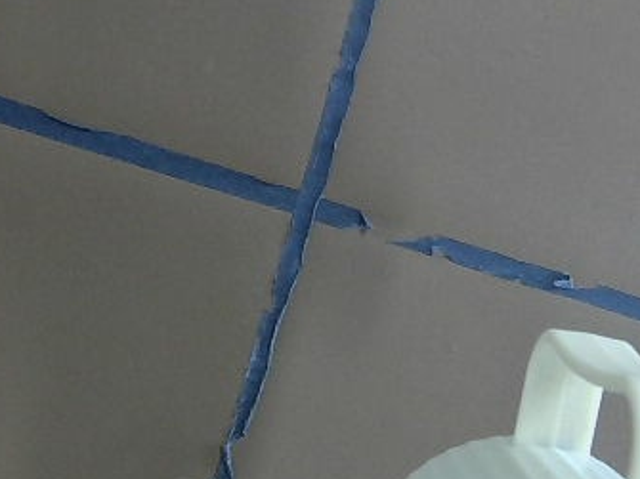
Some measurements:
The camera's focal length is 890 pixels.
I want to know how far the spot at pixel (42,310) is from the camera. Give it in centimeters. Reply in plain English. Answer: The distance from the camera to the spot at pixel (42,310) is 35.8 cm.
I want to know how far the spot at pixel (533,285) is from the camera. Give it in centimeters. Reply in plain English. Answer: The distance from the camera to the spot at pixel (533,285) is 39.4 cm.
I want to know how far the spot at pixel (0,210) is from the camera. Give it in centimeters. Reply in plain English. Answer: The distance from the camera to the spot at pixel (0,210) is 35.4 cm.
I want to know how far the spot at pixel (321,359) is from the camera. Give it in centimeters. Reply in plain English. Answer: The distance from the camera to the spot at pixel (321,359) is 37.9 cm.
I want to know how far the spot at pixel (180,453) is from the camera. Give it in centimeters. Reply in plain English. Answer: The distance from the camera to the spot at pixel (180,453) is 36.9 cm.
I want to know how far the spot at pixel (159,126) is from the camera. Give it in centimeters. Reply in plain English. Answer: The distance from the camera to the spot at pixel (159,126) is 36.3 cm.
